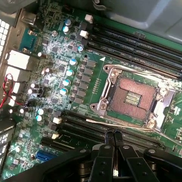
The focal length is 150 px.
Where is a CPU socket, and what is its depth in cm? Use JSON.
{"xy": [133, 96], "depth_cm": 20.6}
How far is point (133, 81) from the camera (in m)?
0.203
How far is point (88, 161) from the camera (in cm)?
9.8
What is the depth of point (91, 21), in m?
0.186
